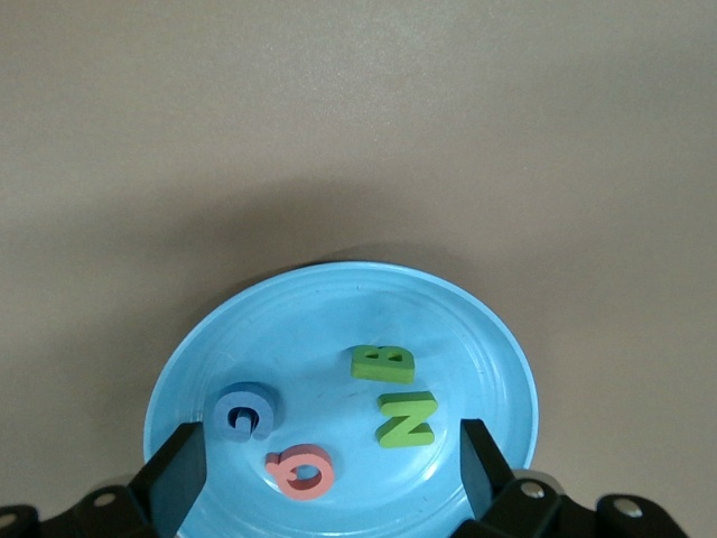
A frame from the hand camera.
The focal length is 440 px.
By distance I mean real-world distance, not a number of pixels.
What's the distance between the spot at <596, 207> and the spot at <331, 502>? -> Just about 220 millimeters.
quick q: the spot at <331, 502> under 100 millimeters from the cam? Yes or no? -> no
What distance is the spot at <596, 207> from the camera at? -> 223 millimeters or so.
How far away from the viewer does the spot at <692, 372> sit? -> It's about 260 millimeters away.
Work out how far the spot at <521, 215> is from the camera's viewpoint. -> It's about 219 millimeters away.
From the camera, how far is the spot at <208, 441>? -> Depth: 227 millimeters.
How far is the spot at <391, 128> from where the picture was taken? -> That's 200 millimeters.
